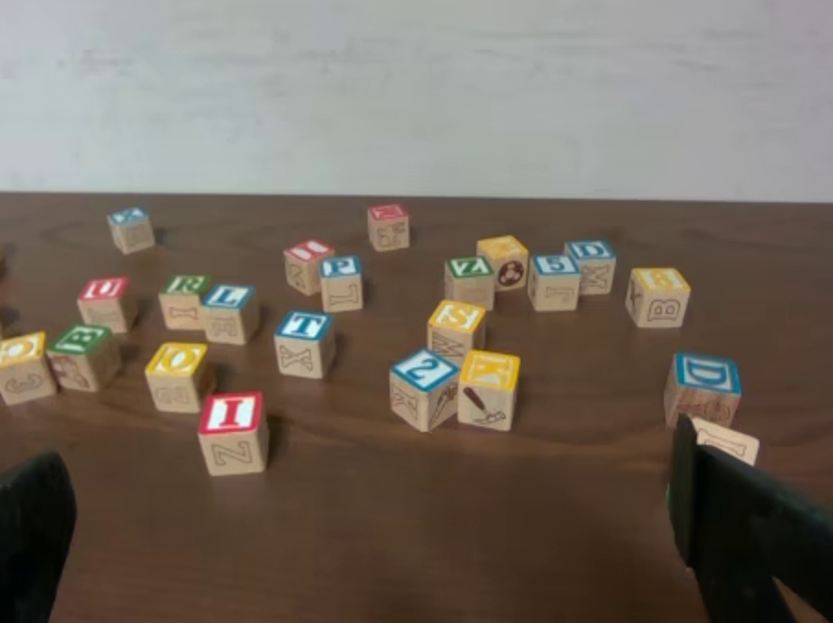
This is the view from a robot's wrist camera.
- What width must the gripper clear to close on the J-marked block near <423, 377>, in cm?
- around 3.6 cm
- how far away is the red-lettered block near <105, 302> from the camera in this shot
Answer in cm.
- around 41.5 cm
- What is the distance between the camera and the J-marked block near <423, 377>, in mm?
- around 323 mm
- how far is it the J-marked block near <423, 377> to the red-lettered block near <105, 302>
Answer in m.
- around 0.235 m
